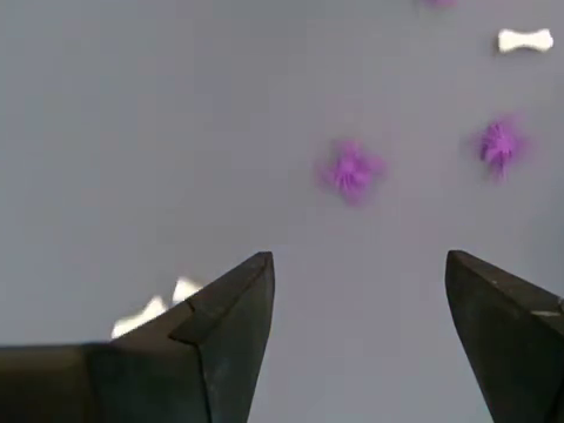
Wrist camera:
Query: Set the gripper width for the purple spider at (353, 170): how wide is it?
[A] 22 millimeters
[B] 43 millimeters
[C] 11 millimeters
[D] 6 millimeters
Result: [A]
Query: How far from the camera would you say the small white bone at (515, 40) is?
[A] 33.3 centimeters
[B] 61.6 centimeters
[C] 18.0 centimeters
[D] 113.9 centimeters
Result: [C]
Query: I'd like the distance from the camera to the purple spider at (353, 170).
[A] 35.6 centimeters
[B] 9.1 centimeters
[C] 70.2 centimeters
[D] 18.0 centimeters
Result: [D]
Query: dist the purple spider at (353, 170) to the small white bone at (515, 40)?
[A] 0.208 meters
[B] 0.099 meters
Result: [B]
